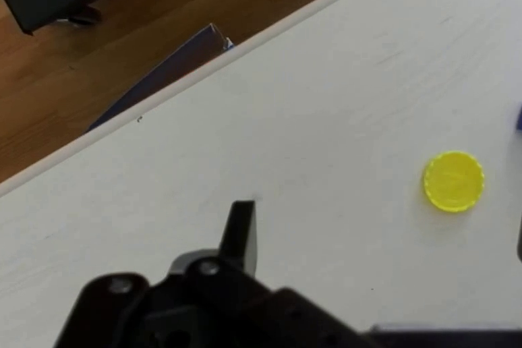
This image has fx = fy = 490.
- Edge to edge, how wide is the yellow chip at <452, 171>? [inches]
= 1.2
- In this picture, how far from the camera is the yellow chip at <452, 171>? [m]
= 0.255
